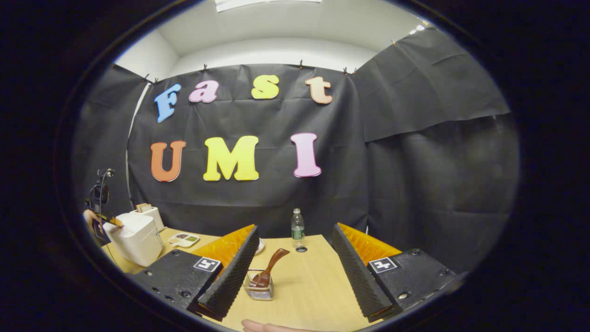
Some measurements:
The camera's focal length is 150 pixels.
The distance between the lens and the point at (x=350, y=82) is 1041 millimetres.
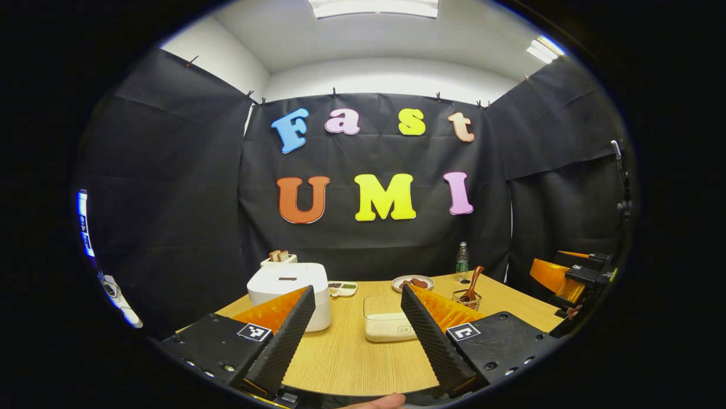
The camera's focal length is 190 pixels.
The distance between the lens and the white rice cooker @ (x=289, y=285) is 374 millimetres.
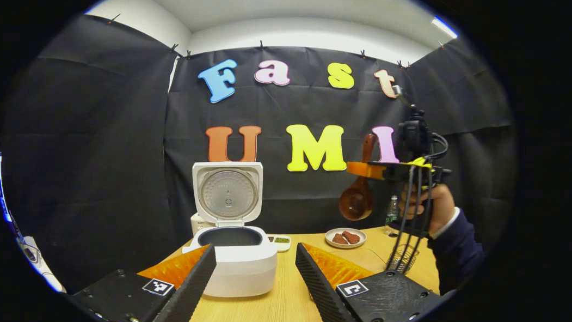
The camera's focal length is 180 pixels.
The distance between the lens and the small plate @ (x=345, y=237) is 656 millimetres.
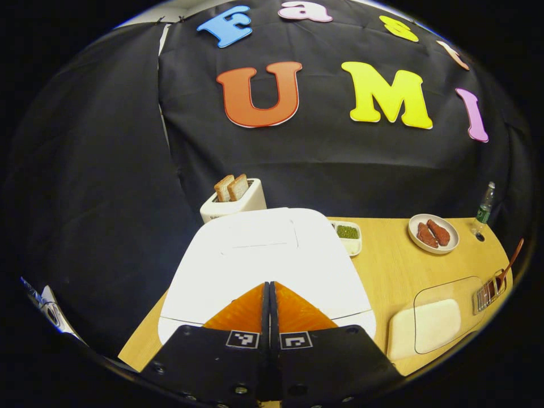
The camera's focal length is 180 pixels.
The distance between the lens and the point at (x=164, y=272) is 644 millimetres.
